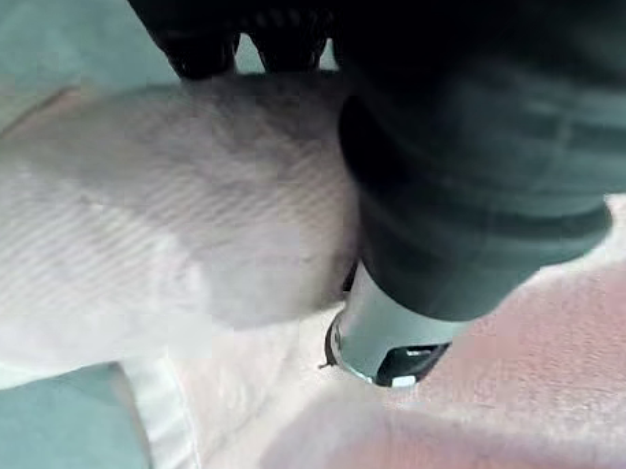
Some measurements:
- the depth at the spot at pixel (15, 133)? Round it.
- 9 centimeters
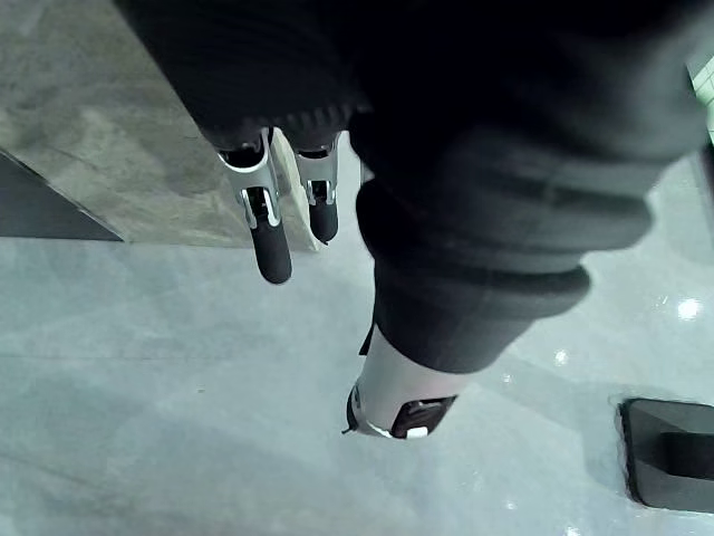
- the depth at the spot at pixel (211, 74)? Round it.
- 7 centimeters
